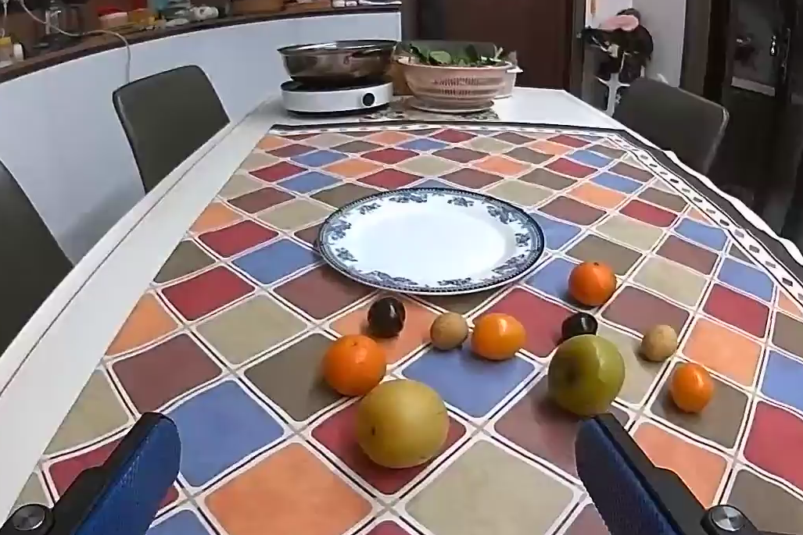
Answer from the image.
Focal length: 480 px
[request] Determine the physical width of the large yellow pear near (403, 418). Answer in millimetres. Just the number.
[reply] 47
[request] Depth check: which is nearer the camera, the blue-rimmed white plate or the green apple near (585, 372)?
[reply] green apple
[request] What depth does the camera see the large yellow pear near (403, 418) at in millimetres? Just the number.
[reply] 232
